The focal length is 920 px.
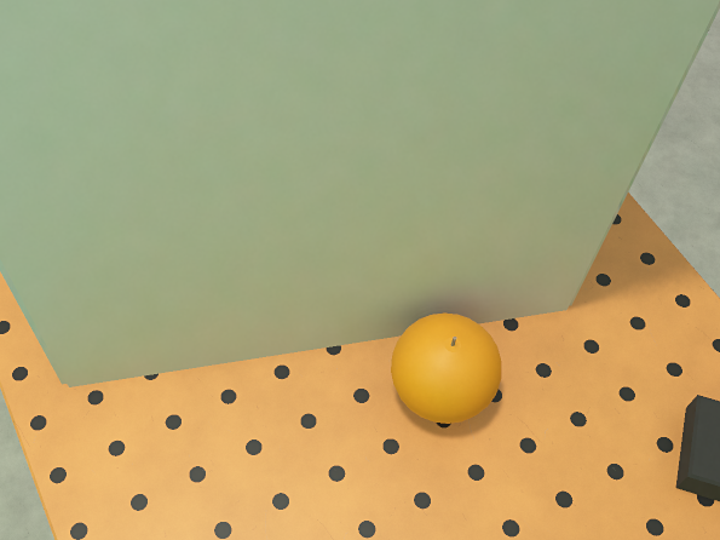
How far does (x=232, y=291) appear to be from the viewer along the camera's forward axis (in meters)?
0.603

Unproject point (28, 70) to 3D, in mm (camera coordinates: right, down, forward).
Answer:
(-149, -90, 404)

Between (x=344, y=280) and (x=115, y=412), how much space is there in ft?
0.657

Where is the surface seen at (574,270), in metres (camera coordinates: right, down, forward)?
(0.155, 0.000, 0.675)

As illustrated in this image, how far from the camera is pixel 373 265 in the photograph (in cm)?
61.2

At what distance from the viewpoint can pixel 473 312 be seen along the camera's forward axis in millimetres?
702

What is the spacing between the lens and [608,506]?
649 mm

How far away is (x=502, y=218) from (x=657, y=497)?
232 millimetres

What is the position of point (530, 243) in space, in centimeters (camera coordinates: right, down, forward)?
(11.5, -1.8, 62.9)

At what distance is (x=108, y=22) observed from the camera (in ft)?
1.282

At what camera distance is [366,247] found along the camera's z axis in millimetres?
591

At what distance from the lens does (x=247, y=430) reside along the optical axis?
66.4cm

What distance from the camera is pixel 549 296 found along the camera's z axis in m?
0.703

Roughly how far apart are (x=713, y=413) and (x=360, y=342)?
0.255m

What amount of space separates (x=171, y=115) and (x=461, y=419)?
0.311m

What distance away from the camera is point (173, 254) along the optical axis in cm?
55.3
